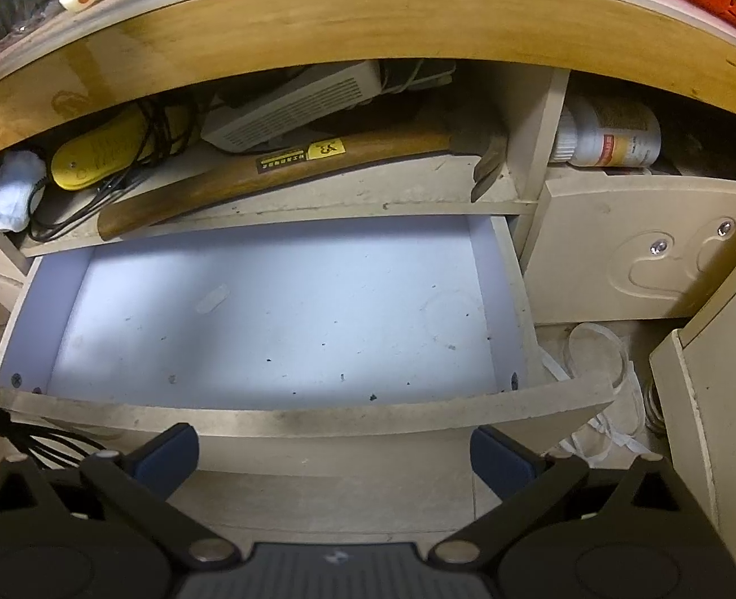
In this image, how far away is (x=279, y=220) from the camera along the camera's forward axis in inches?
11.62

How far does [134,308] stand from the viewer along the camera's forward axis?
1.153ft

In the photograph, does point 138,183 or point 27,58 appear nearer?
point 27,58

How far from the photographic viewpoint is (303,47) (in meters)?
0.175

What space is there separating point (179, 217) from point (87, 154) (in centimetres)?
10.9

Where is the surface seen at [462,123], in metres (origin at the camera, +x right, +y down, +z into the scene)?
(0.076, -0.138, 0.304)

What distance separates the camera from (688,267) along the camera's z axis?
0.292m

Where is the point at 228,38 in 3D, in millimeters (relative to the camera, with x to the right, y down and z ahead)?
(-64, -127, 166)

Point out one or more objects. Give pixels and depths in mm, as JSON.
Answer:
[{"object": "hammer", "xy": [279, 171], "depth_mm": 284}, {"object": "yellow case", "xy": [105, 154], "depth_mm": 288}, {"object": "white box", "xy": [291, 104], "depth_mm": 284}, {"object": "pulled-out drawer", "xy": [279, 415], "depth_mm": 207}]

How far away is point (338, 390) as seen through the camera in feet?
0.991

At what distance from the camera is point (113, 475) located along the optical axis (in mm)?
68

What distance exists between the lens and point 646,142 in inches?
10.50

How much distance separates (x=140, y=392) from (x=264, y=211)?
18.1cm

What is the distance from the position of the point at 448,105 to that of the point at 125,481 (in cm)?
33.8

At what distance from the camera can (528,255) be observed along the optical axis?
11.68 inches

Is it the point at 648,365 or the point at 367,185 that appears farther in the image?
the point at 648,365

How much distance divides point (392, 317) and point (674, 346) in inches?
10.50

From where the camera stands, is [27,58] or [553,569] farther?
[27,58]
